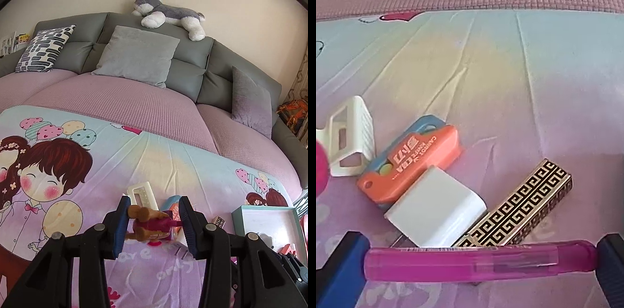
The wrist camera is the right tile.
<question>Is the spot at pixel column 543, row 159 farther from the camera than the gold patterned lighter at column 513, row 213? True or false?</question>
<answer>true</answer>
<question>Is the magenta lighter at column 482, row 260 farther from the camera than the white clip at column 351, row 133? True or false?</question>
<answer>false</answer>
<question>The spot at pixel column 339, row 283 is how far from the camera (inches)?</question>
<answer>3.4 in</answer>
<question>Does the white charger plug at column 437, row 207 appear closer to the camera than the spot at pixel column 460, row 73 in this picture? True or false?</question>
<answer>true</answer>
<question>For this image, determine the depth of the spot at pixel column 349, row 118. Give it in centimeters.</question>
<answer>23.1 cm</answer>
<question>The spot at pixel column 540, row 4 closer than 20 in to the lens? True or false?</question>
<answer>true</answer>
